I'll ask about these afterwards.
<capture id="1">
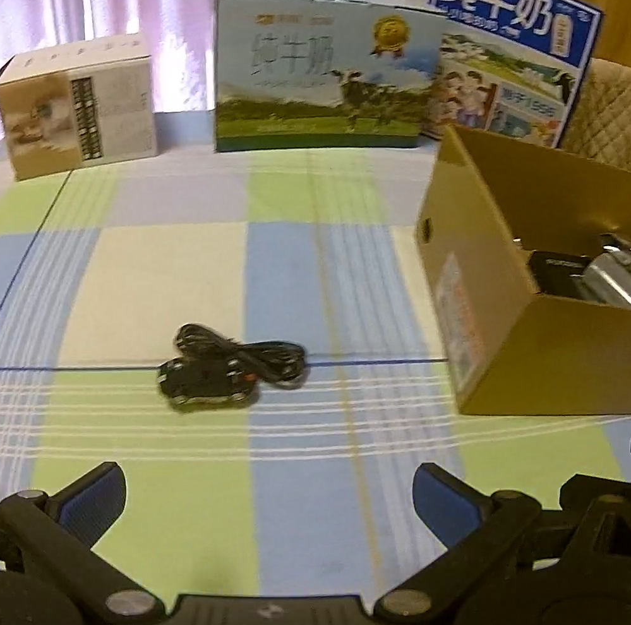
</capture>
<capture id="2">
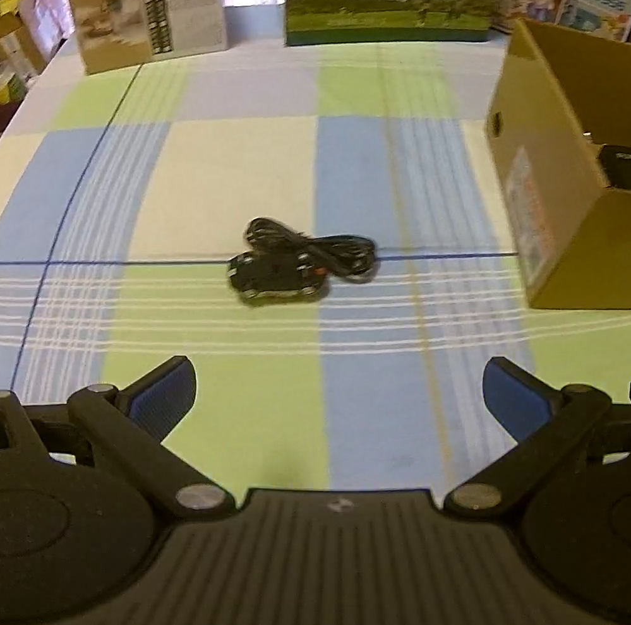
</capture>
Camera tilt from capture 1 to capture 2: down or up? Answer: Down.
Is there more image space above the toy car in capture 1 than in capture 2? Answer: Yes.
